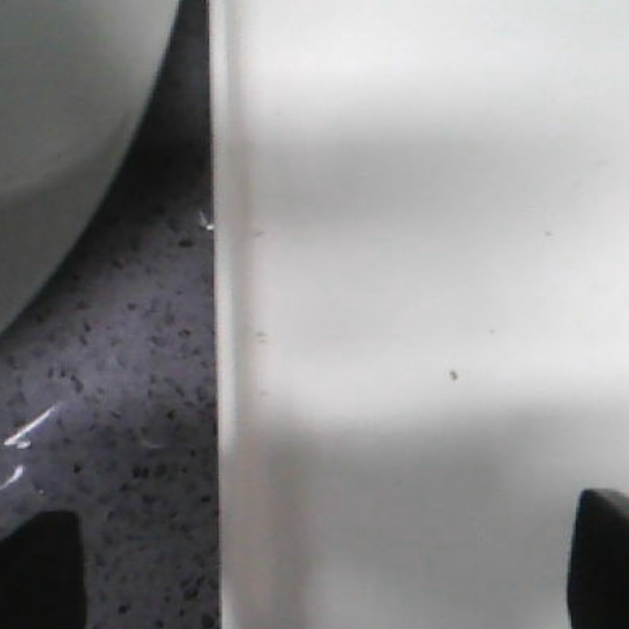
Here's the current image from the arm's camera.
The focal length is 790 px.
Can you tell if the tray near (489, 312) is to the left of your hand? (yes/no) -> No
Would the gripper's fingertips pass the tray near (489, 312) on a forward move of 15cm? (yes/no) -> Yes
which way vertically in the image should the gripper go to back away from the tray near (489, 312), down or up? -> Down
